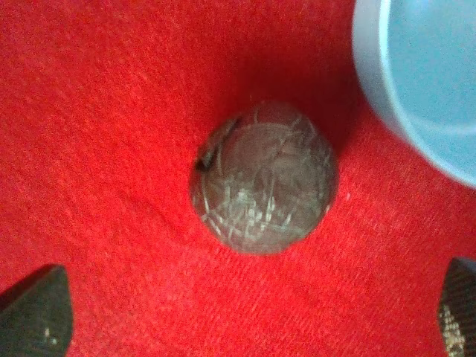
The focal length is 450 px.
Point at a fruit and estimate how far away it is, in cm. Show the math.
Pixel: (262, 179)
Opposite edges: (208, 226), (319, 134)
Apparent size = √((319 - 208)² + (226 - 134)²) = 144 px
Real size ≈ 5.3 cm
Depth = focal length · real size / apparent size = 450 · 5.3 / 144 = 16.6 cm
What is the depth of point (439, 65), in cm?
19.7
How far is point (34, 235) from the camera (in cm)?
21.5
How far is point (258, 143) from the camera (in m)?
0.158
